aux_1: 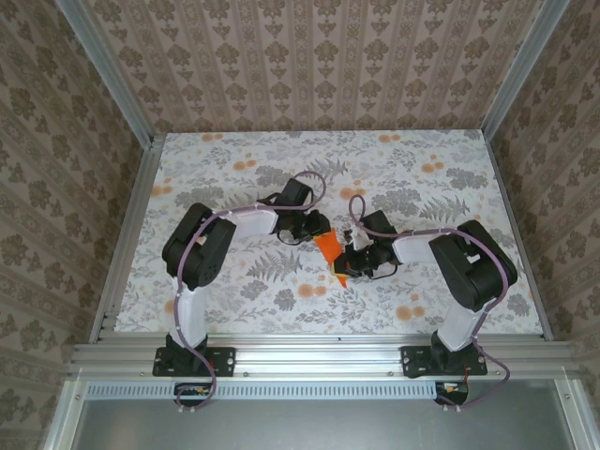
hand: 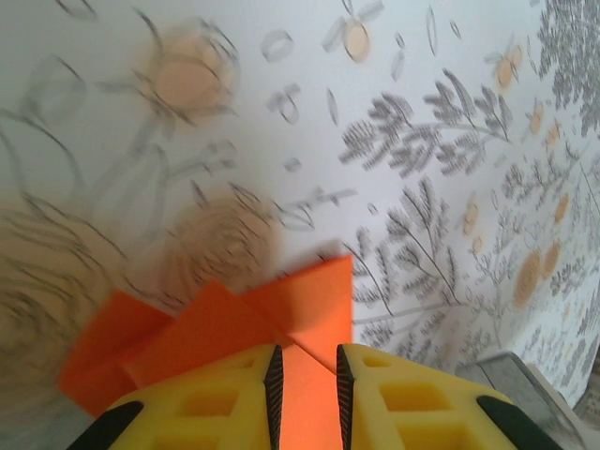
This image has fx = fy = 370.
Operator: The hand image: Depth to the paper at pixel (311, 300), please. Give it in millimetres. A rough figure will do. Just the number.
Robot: 102
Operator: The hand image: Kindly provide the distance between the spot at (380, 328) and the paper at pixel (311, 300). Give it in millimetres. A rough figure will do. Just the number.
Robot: 48
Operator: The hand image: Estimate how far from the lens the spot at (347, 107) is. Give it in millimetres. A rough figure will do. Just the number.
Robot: 100
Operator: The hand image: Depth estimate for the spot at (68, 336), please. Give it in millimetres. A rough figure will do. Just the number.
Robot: 69
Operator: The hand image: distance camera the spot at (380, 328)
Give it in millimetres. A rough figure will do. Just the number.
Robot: 137
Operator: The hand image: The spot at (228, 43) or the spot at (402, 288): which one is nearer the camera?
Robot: spot at (228, 43)
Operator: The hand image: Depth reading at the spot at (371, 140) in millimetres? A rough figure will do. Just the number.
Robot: 109
